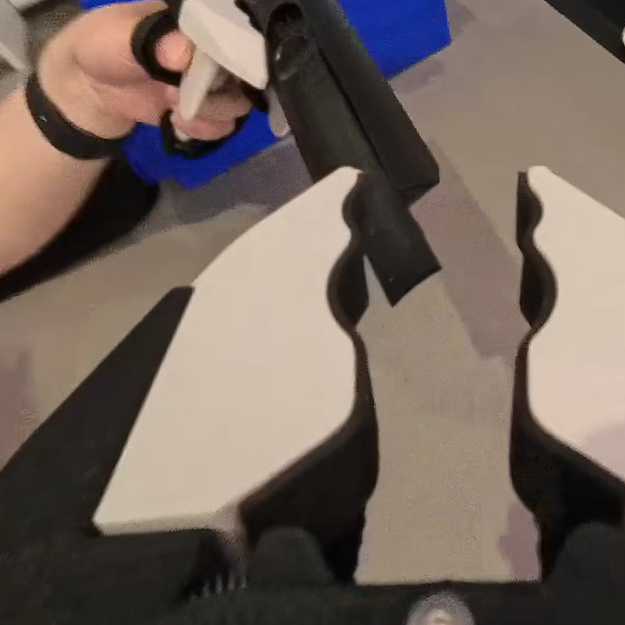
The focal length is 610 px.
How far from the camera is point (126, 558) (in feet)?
0.230

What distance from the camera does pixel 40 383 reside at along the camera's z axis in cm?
49.3

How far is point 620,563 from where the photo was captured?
0.189 ft

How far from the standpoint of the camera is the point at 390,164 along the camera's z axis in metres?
0.195

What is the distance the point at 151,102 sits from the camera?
1.204 feet

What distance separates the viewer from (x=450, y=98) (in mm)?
466
